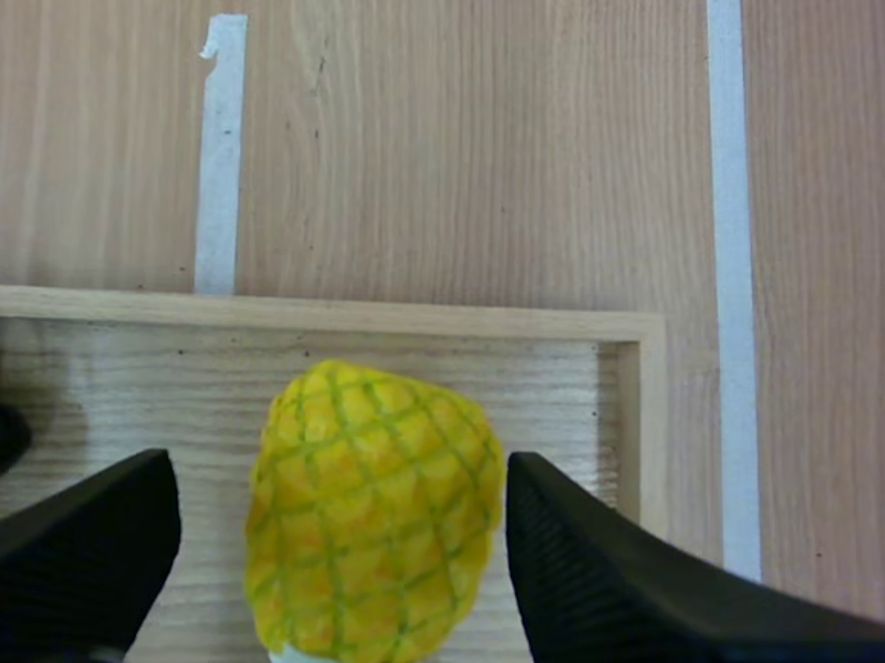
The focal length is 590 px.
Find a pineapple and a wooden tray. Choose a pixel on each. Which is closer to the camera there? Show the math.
Pineapple: at (376, 509), depth ~ 11.3 cm
Wooden tray: at (115, 373), depth ~ 16.8 cm
Compare the depths: 11.3 < 16.8
Answer: pineapple
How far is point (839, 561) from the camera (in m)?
0.183
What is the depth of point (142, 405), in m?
0.168
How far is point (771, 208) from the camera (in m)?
0.190
